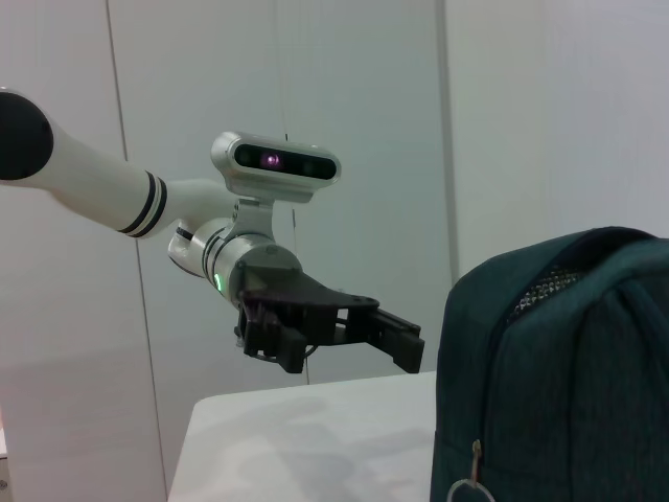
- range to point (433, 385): 77.7 cm
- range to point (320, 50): 145.7 cm
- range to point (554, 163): 99.7 cm
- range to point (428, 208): 149.5 cm
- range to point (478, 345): 30.7 cm
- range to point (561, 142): 97.0 cm
